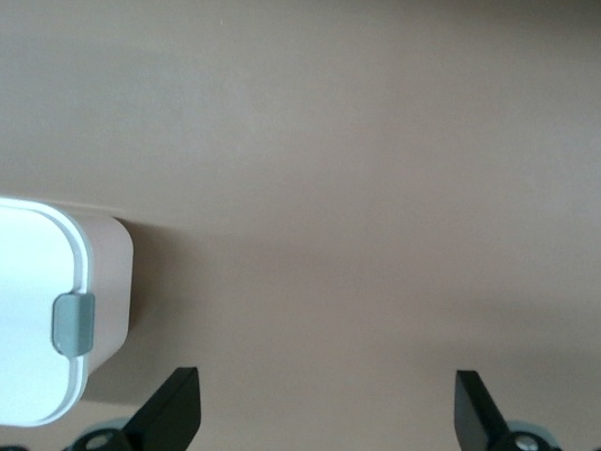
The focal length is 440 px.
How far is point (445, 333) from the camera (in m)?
0.592
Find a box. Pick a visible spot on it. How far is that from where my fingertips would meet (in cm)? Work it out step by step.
Where the fingertips would meet: pixel (332, 381), depth ≈ 16.4 cm
Box: pixel (64, 265), depth ≈ 43.1 cm
Forward = object depth - fingertip depth = 43.1 - 16.4 = 26.7 cm
Right of the fingertips ≈ -28.6 cm
Down from the fingertips ≈ -1.7 cm
Distance = √(forward² + right² + down²) = √(26.7² + (-28.6)² + (-1.7)²) = 39.2 cm
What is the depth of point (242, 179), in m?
0.577
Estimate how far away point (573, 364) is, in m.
0.593
